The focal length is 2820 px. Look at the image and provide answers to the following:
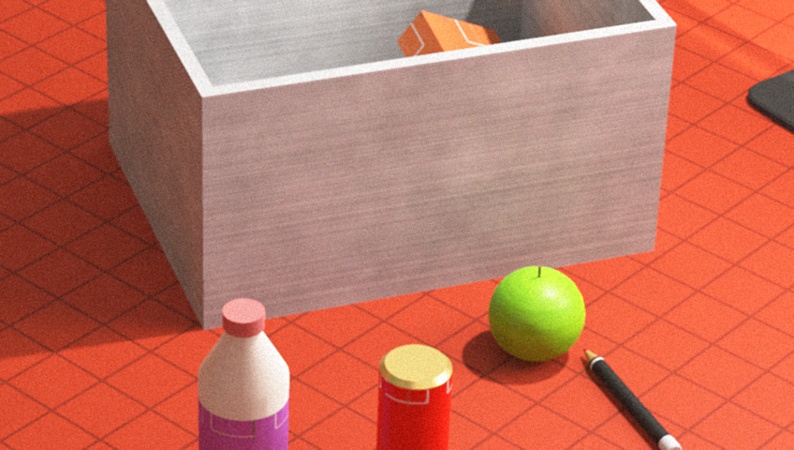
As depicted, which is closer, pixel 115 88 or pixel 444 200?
pixel 444 200

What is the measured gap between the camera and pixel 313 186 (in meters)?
2.25

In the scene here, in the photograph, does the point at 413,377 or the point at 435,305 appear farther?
the point at 435,305

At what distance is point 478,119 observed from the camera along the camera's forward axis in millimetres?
2269

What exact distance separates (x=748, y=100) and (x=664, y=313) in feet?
1.18

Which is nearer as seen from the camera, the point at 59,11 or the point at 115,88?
the point at 115,88

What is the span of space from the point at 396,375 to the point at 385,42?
0.60 meters

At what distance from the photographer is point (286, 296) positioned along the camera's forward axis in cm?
229.9

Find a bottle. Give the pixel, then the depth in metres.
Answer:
[243,385], 2.001 metres

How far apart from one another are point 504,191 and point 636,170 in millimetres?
119

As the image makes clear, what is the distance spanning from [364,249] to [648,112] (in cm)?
26.1

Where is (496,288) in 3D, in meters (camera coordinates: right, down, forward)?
(0.080, 0.051, 2.256)

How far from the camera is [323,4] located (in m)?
2.51

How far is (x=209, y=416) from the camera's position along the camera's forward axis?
6.634ft

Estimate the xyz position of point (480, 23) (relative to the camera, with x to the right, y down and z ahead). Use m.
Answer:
(0.077, -0.184, 2.576)

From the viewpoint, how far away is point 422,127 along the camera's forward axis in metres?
2.25

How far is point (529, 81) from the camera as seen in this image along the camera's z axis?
2.27 metres

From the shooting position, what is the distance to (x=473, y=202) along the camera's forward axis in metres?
2.31
